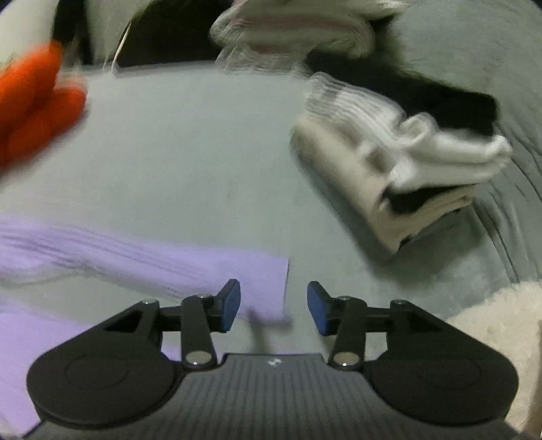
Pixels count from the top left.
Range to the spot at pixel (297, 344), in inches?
7.6 in
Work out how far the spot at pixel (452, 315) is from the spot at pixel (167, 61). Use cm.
104.8 cm
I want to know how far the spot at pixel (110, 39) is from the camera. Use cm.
146.0 cm
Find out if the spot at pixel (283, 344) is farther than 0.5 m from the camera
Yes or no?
No
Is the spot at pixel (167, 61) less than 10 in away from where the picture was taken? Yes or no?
No
